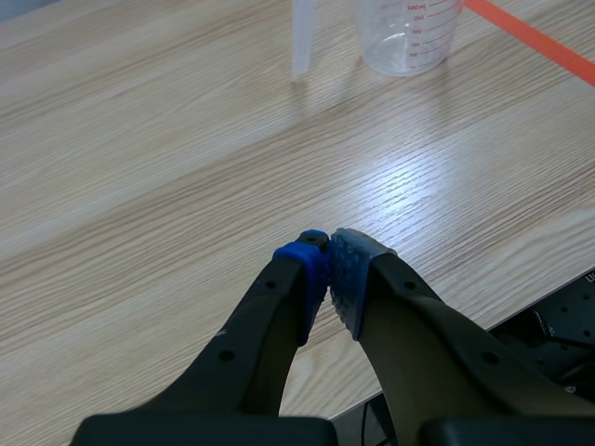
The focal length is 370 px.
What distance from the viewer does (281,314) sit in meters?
0.083

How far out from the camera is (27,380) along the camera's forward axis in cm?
22.3

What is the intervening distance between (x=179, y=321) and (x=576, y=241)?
24.4 cm

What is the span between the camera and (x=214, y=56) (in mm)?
364

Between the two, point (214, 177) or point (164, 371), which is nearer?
point (164, 371)

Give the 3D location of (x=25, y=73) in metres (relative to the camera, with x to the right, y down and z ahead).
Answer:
(-0.306, -0.175, 0.402)

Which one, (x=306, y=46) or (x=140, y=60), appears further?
(x=140, y=60)

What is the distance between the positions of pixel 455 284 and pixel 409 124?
130mm

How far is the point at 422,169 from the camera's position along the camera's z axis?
10.05 inches

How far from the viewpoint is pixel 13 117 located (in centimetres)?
36.5

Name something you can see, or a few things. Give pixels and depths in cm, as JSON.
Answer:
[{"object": "empty cup", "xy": [406, 32], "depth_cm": 26.1}]

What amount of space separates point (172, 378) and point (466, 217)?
0.204 metres

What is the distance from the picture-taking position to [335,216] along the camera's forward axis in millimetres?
247

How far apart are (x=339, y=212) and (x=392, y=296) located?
164 millimetres

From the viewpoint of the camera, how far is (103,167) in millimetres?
307

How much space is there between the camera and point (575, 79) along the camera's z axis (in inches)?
10.80

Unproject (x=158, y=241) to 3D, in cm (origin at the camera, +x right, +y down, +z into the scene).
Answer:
(-10.2, 0.7, 26.0)

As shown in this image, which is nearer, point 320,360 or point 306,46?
point 320,360
